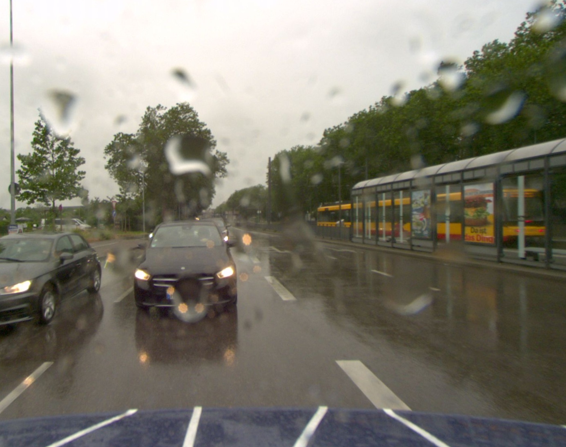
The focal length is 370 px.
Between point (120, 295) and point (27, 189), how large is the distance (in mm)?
15816

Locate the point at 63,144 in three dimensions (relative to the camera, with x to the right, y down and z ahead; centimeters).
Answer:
(-1279, -461, 1924)

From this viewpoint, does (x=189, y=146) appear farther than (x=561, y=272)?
Yes

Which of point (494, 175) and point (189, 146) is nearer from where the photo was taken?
point (494, 175)

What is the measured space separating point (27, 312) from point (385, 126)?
53.4 metres

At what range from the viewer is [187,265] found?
606 centimetres

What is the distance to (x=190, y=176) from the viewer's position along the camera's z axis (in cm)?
4861

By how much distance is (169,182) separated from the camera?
48.1m

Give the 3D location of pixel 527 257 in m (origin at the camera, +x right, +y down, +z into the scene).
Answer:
(6.09, 0.89, 11.41)

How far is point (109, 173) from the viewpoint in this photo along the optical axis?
156ft

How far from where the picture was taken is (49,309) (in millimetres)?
5107

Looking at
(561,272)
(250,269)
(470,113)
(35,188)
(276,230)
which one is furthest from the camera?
(276,230)

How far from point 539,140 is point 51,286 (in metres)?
44.2

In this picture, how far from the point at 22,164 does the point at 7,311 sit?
745 inches

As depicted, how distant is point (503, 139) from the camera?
39845mm

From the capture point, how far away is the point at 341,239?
22357 mm

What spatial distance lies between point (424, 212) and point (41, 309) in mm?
13273

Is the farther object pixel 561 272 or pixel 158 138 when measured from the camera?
pixel 158 138

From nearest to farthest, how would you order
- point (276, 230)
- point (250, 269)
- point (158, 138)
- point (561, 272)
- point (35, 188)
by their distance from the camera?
point (561, 272), point (250, 269), point (35, 188), point (276, 230), point (158, 138)

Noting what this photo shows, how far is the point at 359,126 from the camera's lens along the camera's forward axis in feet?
196

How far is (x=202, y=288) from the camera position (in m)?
5.63

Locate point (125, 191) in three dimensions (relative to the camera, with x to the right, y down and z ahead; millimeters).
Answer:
(-17827, -3580, 38705)

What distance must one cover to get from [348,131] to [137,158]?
3206cm
